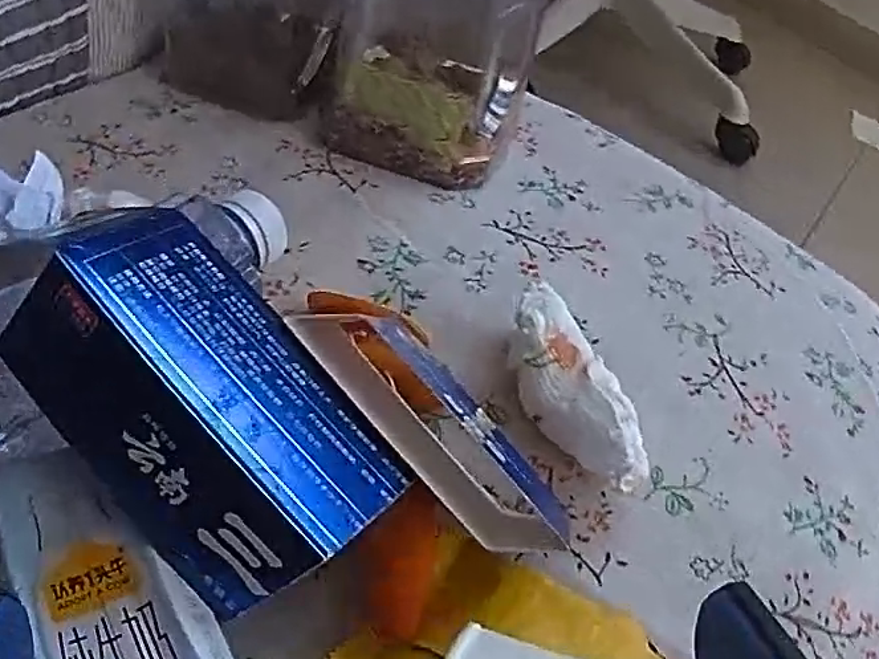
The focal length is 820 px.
(1) If the tall blue carton @ (151, 356) must end up exactly halfway across the photo, which way does it travel, left or right?
Solution: Right.
(2) Which direction, right or left, would a camera pan that heads away from the tall blue carton @ (151, 356)?
Solution: Right.
